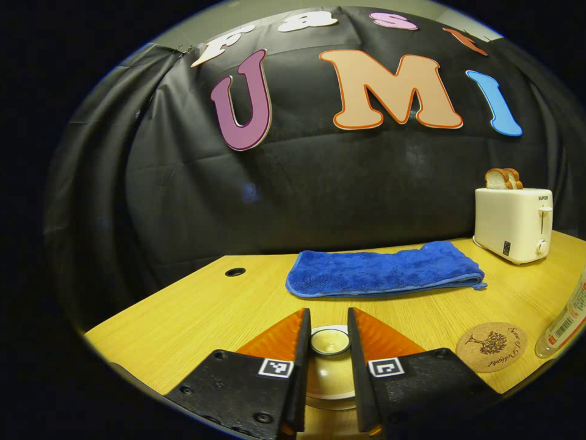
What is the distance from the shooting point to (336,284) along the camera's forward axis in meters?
0.266

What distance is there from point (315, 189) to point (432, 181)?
29.1 cm

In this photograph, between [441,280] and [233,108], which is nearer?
[441,280]

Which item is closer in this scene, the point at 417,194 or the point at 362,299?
the point at 362,299

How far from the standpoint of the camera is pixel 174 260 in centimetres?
58.8

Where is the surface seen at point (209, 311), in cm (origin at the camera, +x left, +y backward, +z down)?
(14.7, -27.3, 16.8)

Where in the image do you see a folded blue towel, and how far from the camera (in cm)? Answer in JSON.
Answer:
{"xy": [384, 267], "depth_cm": 28.0}

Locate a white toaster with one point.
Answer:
(513,223)

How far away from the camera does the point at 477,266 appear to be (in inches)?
7.64

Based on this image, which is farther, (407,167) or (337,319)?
(407,167)

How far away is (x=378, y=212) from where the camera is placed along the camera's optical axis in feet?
1.448

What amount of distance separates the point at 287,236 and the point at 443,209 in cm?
43.0

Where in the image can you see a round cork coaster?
[491, 346]

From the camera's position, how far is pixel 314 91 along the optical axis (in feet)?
1.254

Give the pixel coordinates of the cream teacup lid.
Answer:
[329, 342]

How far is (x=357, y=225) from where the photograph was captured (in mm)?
471

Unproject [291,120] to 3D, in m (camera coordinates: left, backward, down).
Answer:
(0.014, -0.425, -0.276)

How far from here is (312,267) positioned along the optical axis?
34.3 cm

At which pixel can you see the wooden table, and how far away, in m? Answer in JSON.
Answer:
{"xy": [195, 312], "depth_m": 0.268}

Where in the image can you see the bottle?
(580,293)

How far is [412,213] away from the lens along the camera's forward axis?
41.3 centimetres

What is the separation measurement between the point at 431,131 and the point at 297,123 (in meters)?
0.326

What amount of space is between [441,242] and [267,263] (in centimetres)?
42.8
